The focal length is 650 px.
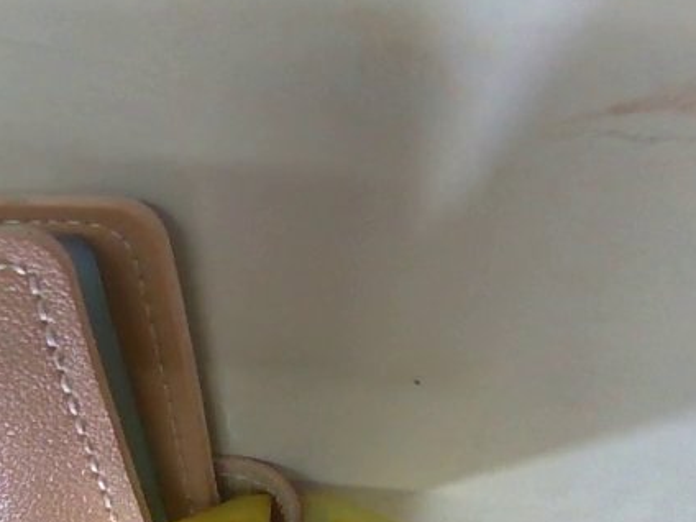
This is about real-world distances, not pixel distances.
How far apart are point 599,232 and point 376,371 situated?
0.029 m

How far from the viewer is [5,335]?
2.51 inches

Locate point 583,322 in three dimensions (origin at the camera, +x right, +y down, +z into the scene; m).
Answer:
(0.026, 0.007, 0.074)

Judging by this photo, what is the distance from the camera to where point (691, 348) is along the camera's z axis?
7.5cm

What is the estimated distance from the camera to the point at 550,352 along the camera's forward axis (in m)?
0.077

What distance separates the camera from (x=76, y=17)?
0.061 meters

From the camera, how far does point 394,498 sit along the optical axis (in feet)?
0.295

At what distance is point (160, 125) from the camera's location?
0.215ft

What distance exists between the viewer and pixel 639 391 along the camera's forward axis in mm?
79

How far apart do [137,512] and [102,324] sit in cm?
2.4

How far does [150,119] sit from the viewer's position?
2.57 inches

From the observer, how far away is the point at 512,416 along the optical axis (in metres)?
0.082

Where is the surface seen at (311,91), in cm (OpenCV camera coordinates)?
(-0.4, -1.6, 6.3)

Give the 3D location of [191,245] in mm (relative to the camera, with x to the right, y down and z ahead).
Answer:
(-18, -2, 72)

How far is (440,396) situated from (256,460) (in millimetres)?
27

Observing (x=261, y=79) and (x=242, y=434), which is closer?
(x=261, y=79)

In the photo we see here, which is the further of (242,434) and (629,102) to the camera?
(242,434)

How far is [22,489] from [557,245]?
66 millimetres
